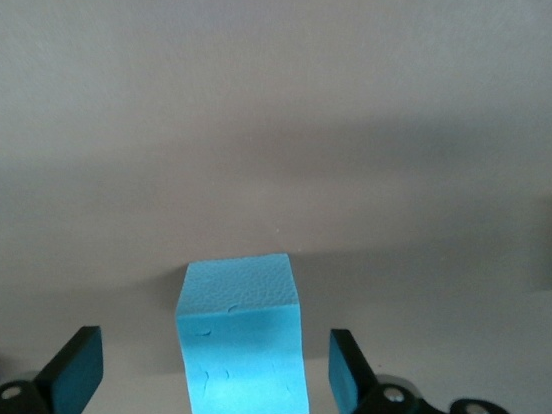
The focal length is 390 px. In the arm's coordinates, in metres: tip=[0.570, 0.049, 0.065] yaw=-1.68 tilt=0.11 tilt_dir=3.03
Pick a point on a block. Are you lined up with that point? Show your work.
Block: pixel (238, 322)
Where the gripper would land: (220, 319)
Error right in the image ≈ 0.008 m
Error up in the image ≈ -0.001 m
Image right, in the arm's axes = (cos(yaw), sin(yaw)) = (cos(-1.68), sin(-1.68)) = (-0.109, -0.994)
Image up, in the arm's axes = (-sin(yaw), cos(yaw)) = (0.994, -0.109)
Move = error right × image right + error up × image up = 0.008 × (-0.109, -0.994) + (-0.001) × (0.994, -0.109) = (-0.002, -0.008) m
Goal = tip + move = (0.570, 0.049) + (-0.002, -0.008) = (0.568, 0.041) m
Distance to move = √((-0.002)² + (-0.008)²) = 0.008 m
Lined up (within 0.02 m)? 0.008 < 0.02, so yes
